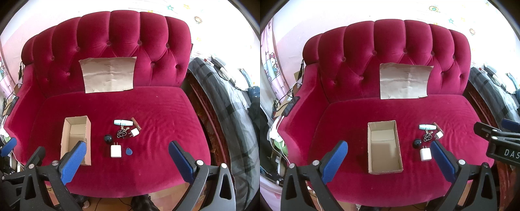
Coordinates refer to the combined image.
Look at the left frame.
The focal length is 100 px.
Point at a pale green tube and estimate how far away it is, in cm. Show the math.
Pixel: (123, 122)
Edges: (113, 122), (133, 123)
Apparent size = √((133 - 113)² + (123 - 122)²) = 20 px
Real size ≈ 9.1 cm
Distance from the camera = focal length · real size / apparent size = 100 · 9.1 / 20 = 45.5 cm
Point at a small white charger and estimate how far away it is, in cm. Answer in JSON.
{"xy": [134, 132], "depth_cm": 43.7}
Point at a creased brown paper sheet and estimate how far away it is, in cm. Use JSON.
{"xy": [108, 74], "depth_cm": 56.1}
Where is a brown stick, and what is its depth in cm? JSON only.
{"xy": [136, 124], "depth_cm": 47.0}
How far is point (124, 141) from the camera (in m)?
0.440
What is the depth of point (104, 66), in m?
0.503
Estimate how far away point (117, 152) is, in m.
0.388
